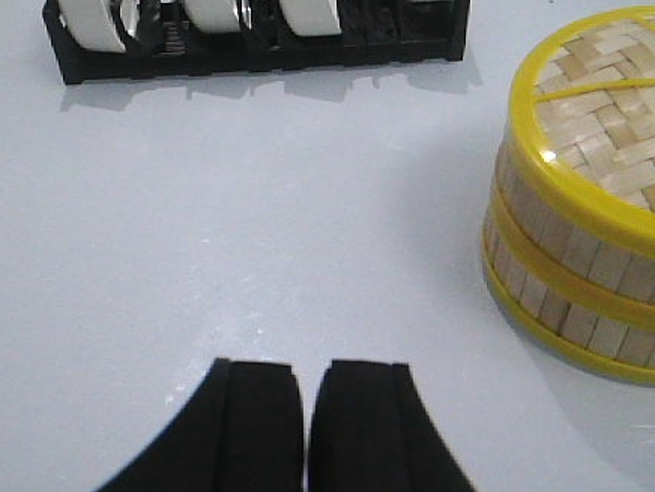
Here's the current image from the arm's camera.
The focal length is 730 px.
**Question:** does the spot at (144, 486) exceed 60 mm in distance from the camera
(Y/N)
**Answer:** Y

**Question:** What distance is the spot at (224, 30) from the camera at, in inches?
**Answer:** roughly 28.6 in

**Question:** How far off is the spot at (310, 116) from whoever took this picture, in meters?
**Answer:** roughly 0.692 m

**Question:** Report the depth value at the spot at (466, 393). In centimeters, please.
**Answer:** roughly 48.7 cm

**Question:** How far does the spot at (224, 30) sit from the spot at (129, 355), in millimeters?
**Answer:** roughly 359 mm

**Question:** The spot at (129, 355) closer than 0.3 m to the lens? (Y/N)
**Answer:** N

